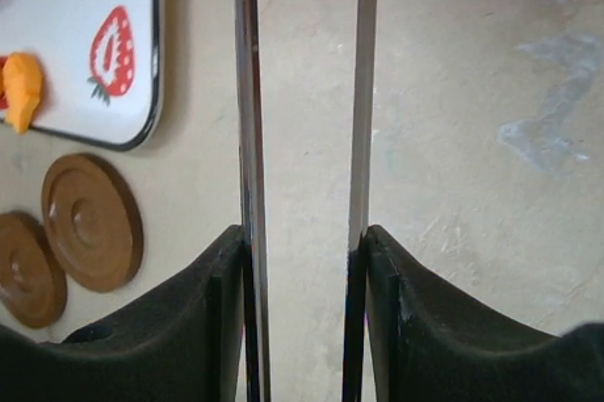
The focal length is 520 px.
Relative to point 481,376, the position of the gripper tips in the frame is higher.
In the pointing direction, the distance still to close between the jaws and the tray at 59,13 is 10 inches.
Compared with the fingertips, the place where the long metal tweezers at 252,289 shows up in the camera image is lower.
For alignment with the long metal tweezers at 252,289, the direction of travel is left.
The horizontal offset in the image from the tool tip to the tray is 7 inches to the left.
